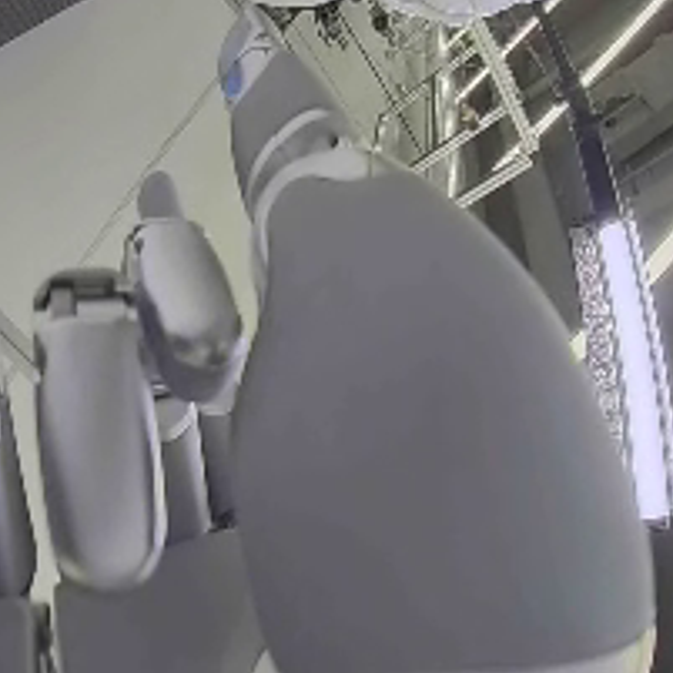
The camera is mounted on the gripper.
Out of pixel x=138, y=152 and pixel x=1, y=272, which is closer in?
Pixel x=1, y=272.
What's the camera's distance to pixel x=115, y=25? No need to be exact.
Roughly 105 centimetres.
How far is pixel x=1, y=272 away from pixel x=108, y=28? No need to be exact.
Roughly 63 centimetres.
